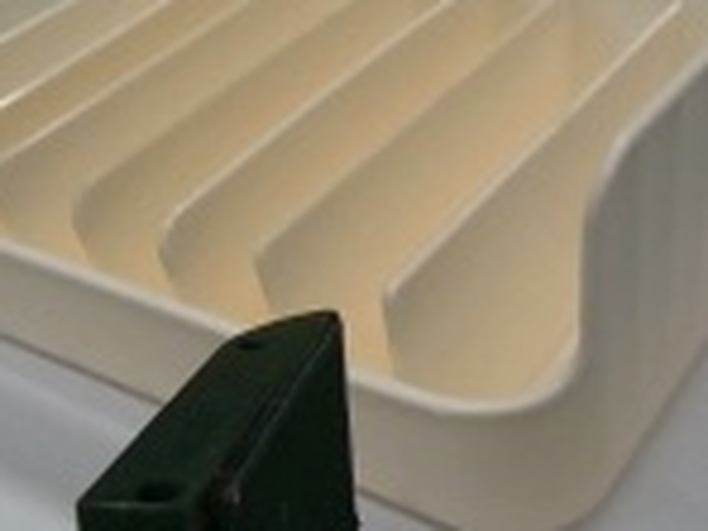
Input: I'm wondering how far the point at (385, 409) is from the tray at (351, 83).
Output: In the real scene, the tray at (351, 83) and the point at (385, 409) are separated by 3.7 inches, point to point.
Input: How far apart are the point at (351, 16) and the point at (495, 55) in real space, point to point?
Output: The direct distance between the point at (351, 16) and the point at (495, 55) works out to 1.9 inches.
Input: Camera-to-tray at (351, 83) range?
Output: The tray at (351, 83) has a depth from the camera of 9.8 inches.
Input: Is the separation between the point at (270, 313) and the camera under 4 inches? Reply YES or NO.
Output: NO
Input: Can you tell how far the point at (389, 399) is from the camera?
Output: The z-distance from the camera to the point at (389, 399) is 7.2 inches.
Input: Let me know the depth of the point at (351, 16).
Output: The distance from the camera to the point at (351, 16) is 11.1 inches.
